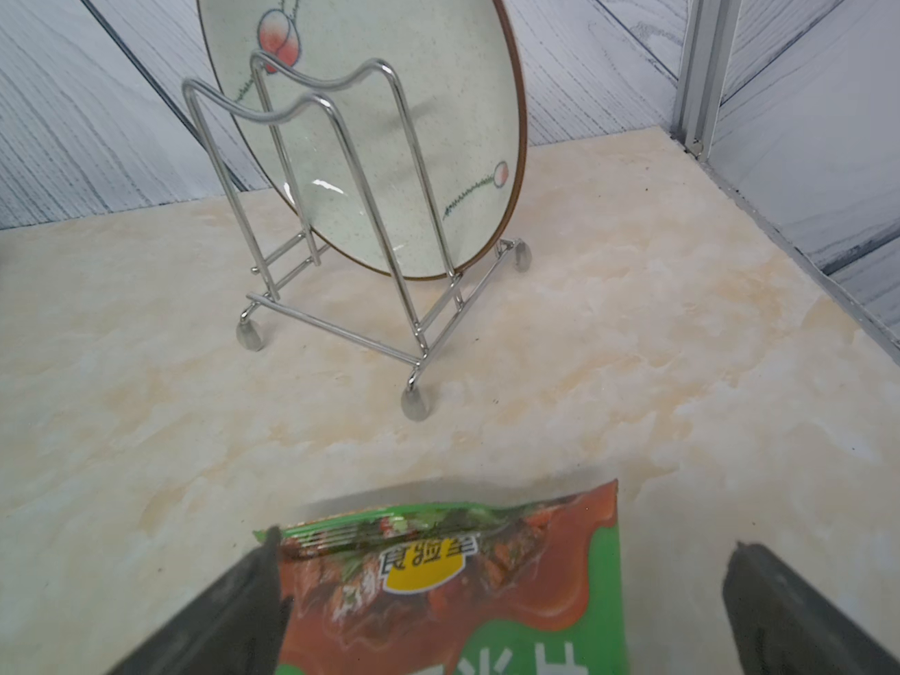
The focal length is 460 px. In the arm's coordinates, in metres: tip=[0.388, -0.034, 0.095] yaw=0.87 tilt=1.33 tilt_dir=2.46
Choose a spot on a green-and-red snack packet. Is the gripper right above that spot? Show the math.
Green-and-red snack packet: pixel (453, 585)
Spot straight below the gripper: (521, 614)
Offset right in the image ≈ -0.020 m
Offset up in the image ≈ 0.008 m
Image right, in the arm's axes = (cos(yaw), sin(yaw)) = (cos(0.87), sin(0.87)) = (0.645, 0.764)
Image up, in the arm's axes = (-sin(yaw), cos(yaw)) = (-0.764, 0.645)
Move = offset right × image right + offset up × image up = -0.020 × (0.645, 0.764) + 0.008 × (-0.764, 0.645) = (-0.019, -0.010) m
Goal = tip + move = (0.388, -0.034) + (-0.019, -0.010) = (0.369, -0.044) m
Length of the move = √((-0.019)² + (-0.010)²) = 0.021 m
Lined up (within 0.02 m)? 0.021 ≥ 0.02, so no
